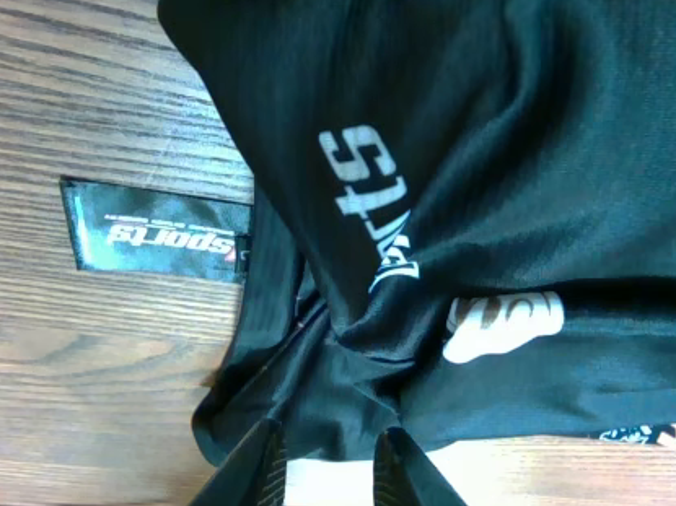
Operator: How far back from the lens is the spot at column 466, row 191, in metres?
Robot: roughly 0.10 m
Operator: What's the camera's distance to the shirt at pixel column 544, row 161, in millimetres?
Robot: roughly 90 mm
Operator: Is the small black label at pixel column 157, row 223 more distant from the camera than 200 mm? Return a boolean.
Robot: false
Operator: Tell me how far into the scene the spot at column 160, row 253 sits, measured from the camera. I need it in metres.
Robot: roughly 0.14 m
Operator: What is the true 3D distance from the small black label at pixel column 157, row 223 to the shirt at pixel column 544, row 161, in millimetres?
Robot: roughly 92 mm
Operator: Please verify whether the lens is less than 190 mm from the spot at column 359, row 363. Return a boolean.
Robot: true
